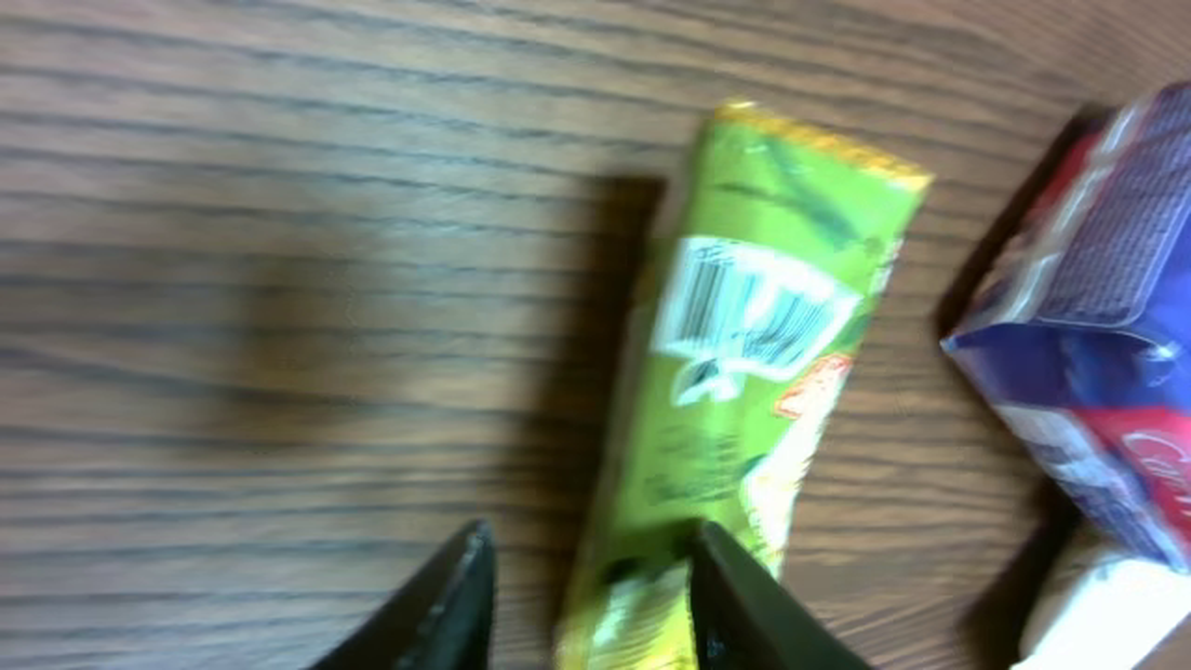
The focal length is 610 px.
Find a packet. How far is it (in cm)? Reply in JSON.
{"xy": [778, 231], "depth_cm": 10.1}
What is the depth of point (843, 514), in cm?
18.7
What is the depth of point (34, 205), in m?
0.10
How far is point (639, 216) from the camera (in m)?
0.15
